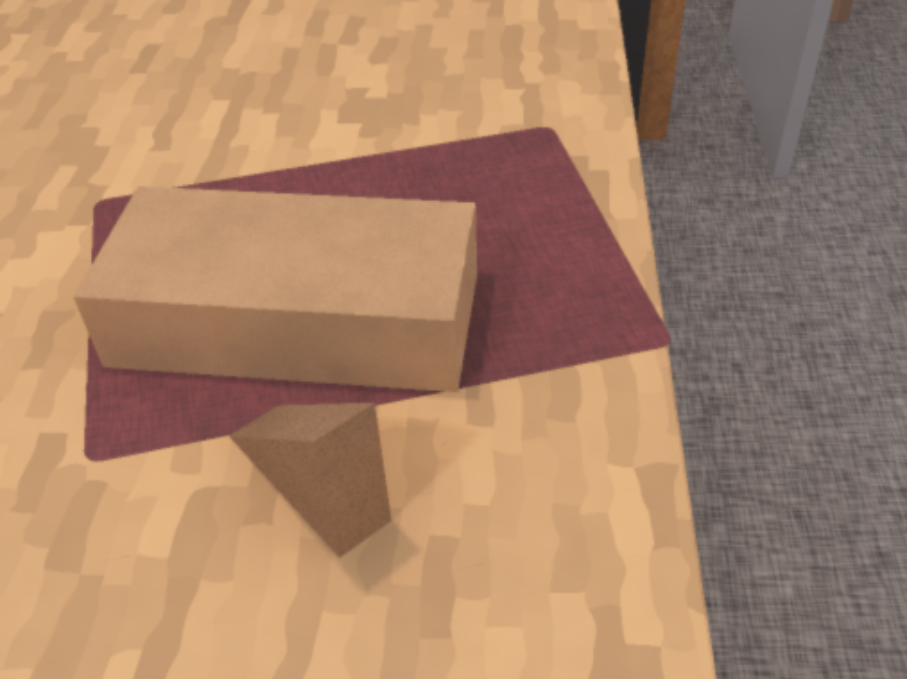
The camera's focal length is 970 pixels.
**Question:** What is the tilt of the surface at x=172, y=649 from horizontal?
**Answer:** 0°

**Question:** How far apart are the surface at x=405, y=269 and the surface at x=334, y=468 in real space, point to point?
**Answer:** 0.180 m

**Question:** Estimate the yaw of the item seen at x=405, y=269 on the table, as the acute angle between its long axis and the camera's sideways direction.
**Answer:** 7°

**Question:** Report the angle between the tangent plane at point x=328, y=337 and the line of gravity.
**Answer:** 0°

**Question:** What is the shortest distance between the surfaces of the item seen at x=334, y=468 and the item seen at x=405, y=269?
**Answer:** 0.023 m

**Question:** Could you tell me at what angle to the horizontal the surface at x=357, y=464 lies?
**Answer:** 90°

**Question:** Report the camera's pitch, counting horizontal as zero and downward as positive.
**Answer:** 45°

